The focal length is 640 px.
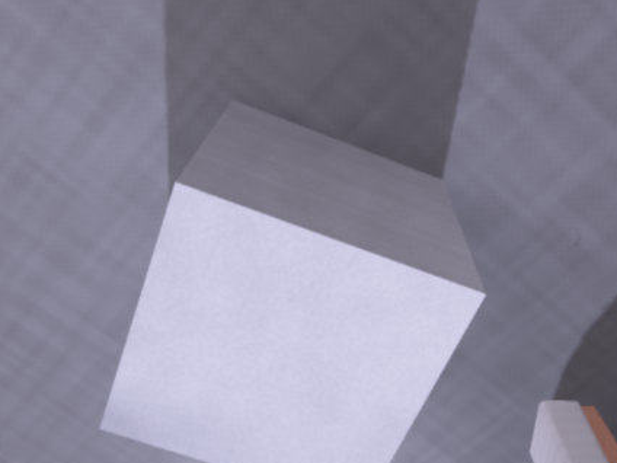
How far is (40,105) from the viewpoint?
6.19 inches

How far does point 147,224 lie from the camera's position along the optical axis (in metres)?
0.169

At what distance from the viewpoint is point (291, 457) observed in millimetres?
127

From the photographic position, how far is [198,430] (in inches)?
4.94

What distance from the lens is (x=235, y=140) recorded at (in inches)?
5.12

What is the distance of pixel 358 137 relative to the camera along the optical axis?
6.14 inches

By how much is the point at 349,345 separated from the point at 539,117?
0.252 ft

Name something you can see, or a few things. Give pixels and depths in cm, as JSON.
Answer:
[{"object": "block", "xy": [294, 307], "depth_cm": 11.2}]

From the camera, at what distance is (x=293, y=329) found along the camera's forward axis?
0.114m

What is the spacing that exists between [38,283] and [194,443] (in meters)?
0.079

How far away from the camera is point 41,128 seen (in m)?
0.160

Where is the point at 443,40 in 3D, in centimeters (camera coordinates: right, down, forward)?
(3.1, -4.4, 14.5)

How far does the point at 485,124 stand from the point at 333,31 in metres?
0.043

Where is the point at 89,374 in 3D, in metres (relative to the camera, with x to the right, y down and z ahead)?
(-0.065, 0.043, 0.192)
